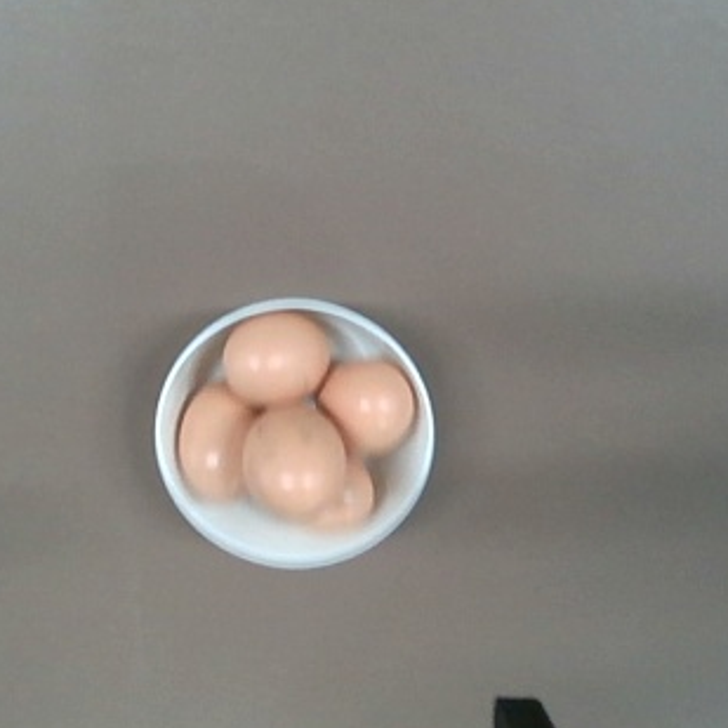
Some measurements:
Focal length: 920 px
<question>The bowl at (243,528) or the brown egg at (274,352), which one is longer in real life?</question>
<answer>bowl</answer>
<question>To bring the brown egg over to the bowl at (243,528), does the robot need to move it down or up in the image?</question>
<answer>down</answer>
